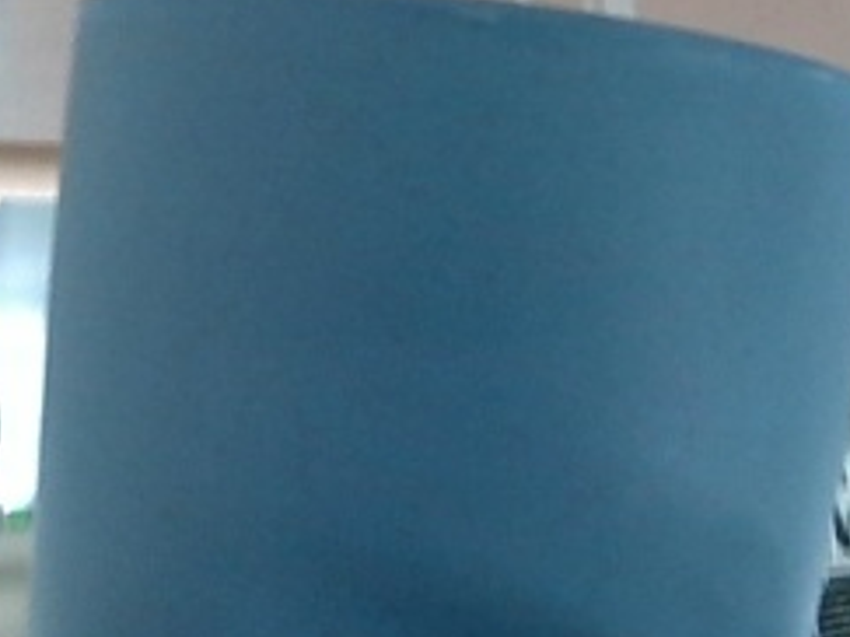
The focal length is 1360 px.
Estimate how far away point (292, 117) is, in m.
0.093
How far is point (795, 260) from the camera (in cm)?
10.3
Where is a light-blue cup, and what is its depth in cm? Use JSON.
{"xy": [452, 477], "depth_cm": 9.4}
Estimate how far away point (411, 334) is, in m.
0.093
